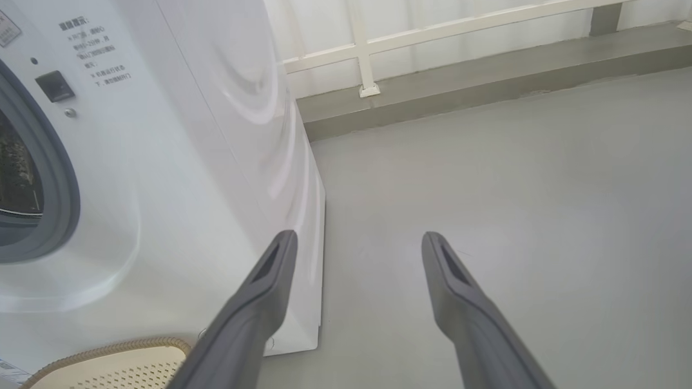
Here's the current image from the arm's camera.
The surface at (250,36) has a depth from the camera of 0.469 meters.
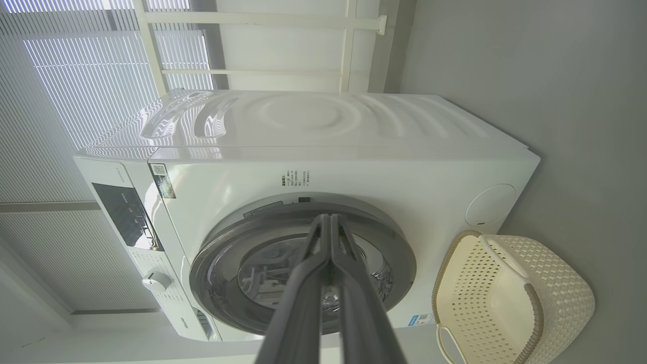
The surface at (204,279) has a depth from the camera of 0.467 meters.
